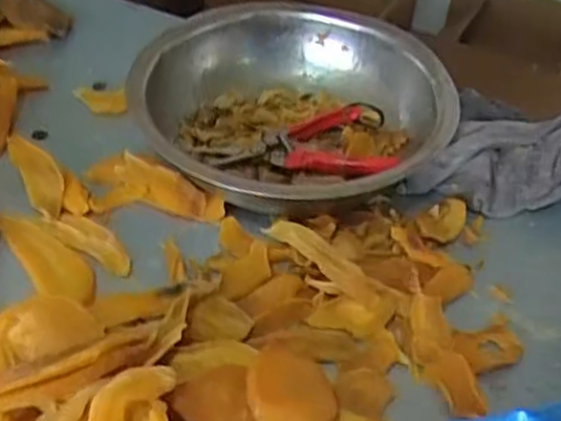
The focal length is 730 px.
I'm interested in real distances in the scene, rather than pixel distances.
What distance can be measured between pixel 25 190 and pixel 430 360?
36.4 cm

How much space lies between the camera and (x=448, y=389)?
508 mm

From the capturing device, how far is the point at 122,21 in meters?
0.832

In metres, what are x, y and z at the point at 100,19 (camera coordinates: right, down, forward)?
(-0.205, -0.218, 0.836)

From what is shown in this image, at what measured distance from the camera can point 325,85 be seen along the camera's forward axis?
769 millimetres

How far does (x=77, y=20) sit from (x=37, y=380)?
1.728 feet

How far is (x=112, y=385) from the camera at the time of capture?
0.415 metres

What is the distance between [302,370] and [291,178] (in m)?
0.213

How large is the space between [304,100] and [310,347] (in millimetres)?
299

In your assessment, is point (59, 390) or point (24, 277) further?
point (24, 277)

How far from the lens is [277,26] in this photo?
2.440 ft

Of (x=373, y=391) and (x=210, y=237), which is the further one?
(x=210, y=237)

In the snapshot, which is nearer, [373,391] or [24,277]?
[373,391]

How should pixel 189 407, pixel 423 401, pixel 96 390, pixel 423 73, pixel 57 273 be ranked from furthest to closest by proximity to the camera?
pixel 423 73, pixel 57 273, pixel 423 401, pixel 189 407, pixel 96 390

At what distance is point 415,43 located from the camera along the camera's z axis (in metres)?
0.683

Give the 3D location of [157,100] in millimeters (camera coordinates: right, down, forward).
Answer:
(-110, -98, 651)

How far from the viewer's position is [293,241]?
0.569 meters

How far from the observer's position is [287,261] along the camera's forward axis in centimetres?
58.1

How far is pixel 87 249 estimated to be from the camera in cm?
59.2

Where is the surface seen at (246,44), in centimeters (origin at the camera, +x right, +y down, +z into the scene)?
(-3.4, -16.5, 72.5)

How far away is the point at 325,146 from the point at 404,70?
0.346 feet

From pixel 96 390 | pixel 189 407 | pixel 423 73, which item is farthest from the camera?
pixel 423 73
